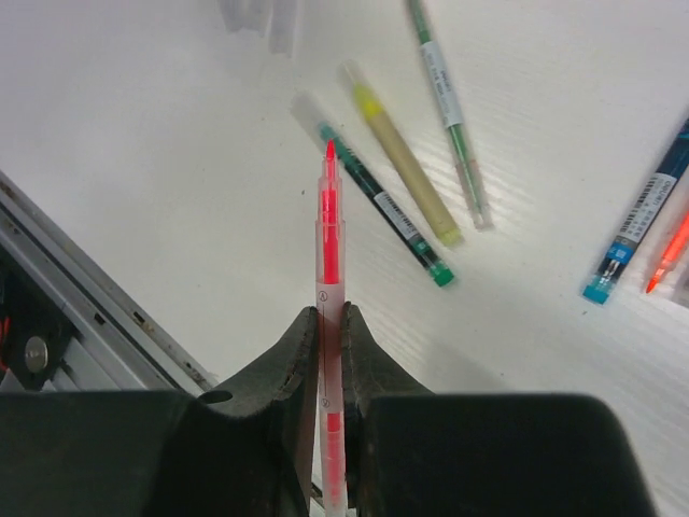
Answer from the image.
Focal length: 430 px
Query: Estimate how far from the lens the dark green pen at (382, 210) is. I need it in m. Round it.
Result: Roughly 0.22 m.
Query: Now find how far the red pen at (328, 238) is from the dark green pen at (382, 210). I need it in m. Round it.
Result: Roughly 0.09 m.
Query: distance from camera to the yellow pen at (409, 169), in m? Round it.
Result: Roughly 0.22 m.
Query: Relative to the camera, is the red pen at (328, 238) farther off than the spot at (285, 36)? Return a boolean.
Result: False
Query: Need to know the nearer one: the spot at (395, 109) or the spot at (618, 269).
Result: The spot at (618, 269).
Query: How far does the camera sit from the spot at (266, 170), in m? Round it.
Result: Roughly 0.27 m.
Query: depth from camera for the spot at (279, 201)
I need it in m. Round it.
Result: Roughly 0.26 m.
